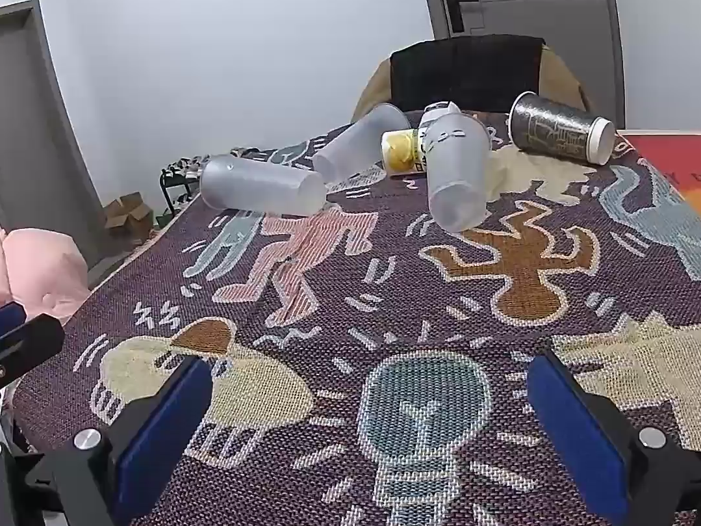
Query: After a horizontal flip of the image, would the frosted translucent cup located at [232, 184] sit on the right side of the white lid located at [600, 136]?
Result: yes
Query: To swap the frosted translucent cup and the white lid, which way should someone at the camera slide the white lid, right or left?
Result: left
